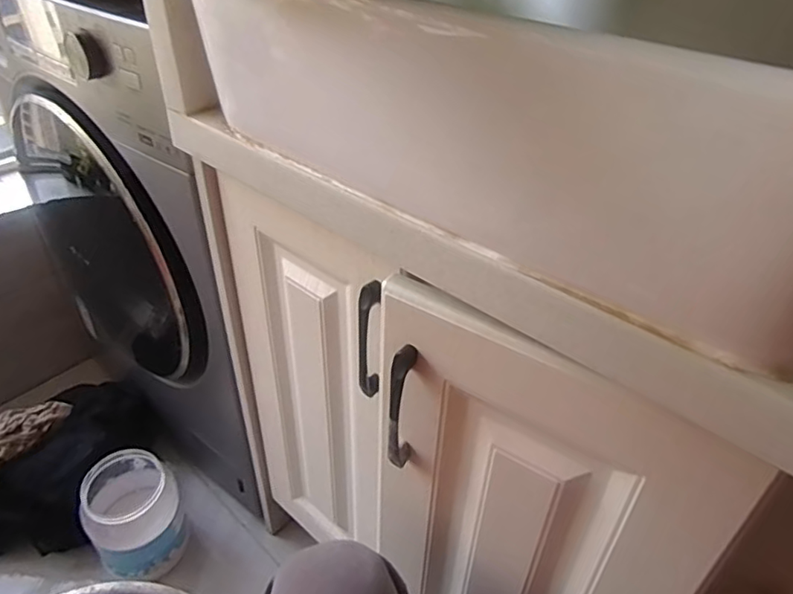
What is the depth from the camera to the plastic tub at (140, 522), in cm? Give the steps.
Edge pixels: (133, 448), (133, 580)
Physical size parallel to the image plane ≈ 21.2 cm
Size in pixels = 580 - 448 = 132 px
Focal length ≈ 580 px
Distance = focal length × physical size / size in pixels = 580 × 21.2 / 132 = 93.2 cm
